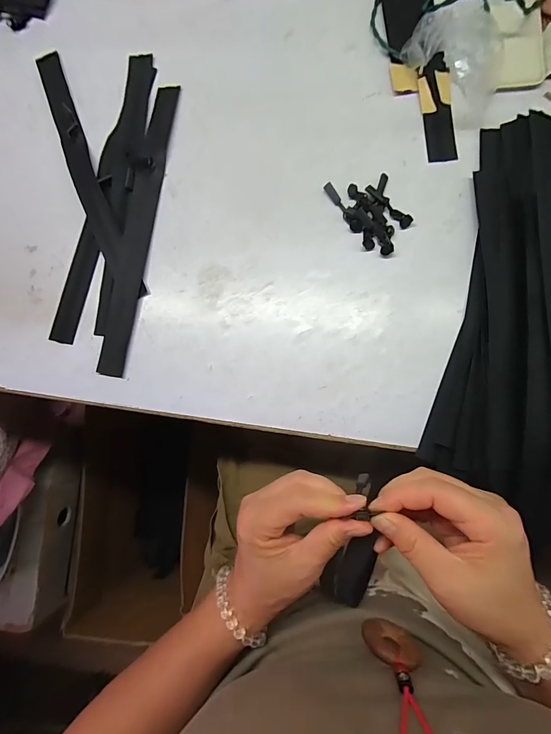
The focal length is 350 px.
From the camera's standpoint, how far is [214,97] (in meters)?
0.42

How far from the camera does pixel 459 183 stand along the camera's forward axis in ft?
1.22

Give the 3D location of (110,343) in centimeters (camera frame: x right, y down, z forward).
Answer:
(-18.4, -2.6, 38.9)

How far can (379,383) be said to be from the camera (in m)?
0.36

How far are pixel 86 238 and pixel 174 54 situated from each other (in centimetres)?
25.4

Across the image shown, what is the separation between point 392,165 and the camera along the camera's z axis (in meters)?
0.38

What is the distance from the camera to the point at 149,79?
1.404ft

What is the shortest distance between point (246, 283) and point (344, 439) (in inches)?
7.73

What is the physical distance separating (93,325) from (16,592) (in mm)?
602

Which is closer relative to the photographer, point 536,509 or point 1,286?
point 536,509

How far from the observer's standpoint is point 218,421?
36.5 centimetres

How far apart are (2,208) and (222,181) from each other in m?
0.27

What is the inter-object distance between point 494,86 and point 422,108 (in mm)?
70

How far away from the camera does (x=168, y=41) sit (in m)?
0.43

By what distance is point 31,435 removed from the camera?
0.63 metres

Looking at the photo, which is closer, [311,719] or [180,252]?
[311,719]

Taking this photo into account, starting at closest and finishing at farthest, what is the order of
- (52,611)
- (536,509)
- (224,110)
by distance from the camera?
(536,509), (224,110), (52,611)

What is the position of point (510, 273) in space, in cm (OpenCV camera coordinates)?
(22.7, -9.0, 33.7)

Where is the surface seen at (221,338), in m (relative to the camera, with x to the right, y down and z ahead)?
(-0.059, -0.030, 0.379)

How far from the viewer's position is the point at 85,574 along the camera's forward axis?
76.7cm

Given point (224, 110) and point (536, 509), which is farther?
point (224, 110)

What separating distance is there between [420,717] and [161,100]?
1.966 ft

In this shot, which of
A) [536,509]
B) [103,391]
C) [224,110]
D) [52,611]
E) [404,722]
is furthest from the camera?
[52,611]
